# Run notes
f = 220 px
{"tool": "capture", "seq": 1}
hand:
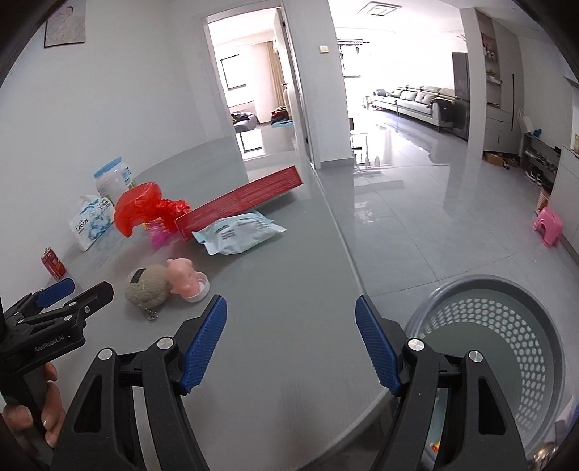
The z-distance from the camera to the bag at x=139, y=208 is 26.9 centimeters.
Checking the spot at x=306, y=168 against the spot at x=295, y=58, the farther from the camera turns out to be the spot at x=295, y=58.
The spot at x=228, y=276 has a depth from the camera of 27.0 centimeters.
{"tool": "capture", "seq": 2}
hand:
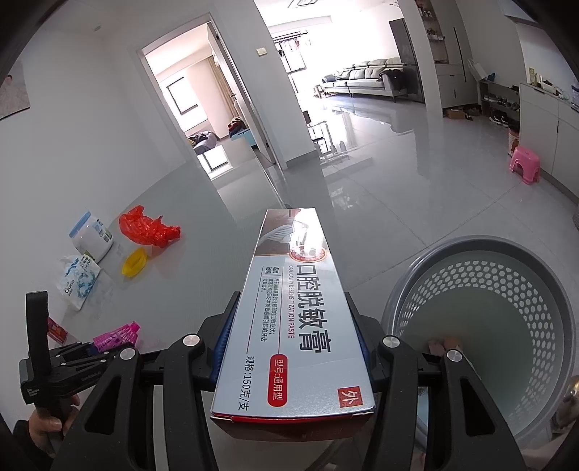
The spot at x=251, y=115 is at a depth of 215.5 centimeters.
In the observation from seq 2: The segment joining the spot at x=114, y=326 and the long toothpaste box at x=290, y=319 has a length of 41.1 centimeters.
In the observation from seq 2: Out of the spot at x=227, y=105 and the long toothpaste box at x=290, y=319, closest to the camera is the long toothpaste box at x=290, y=319.
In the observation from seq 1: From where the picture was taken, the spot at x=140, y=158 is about 125.7 centimeters away.
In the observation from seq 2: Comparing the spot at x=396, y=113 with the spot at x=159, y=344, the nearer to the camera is the spot at x=159, y=344.
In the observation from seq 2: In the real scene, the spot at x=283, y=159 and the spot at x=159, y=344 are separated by 232.6 centimeters, point to point.
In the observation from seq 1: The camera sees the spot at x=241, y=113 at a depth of 397.2 centimeters.
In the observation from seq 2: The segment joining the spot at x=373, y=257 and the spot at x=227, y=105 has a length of 578.9 centimeters.
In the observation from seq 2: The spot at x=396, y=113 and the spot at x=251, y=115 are 229.0 centimeters apart.
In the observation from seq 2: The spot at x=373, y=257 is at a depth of 116.3 centimeters.
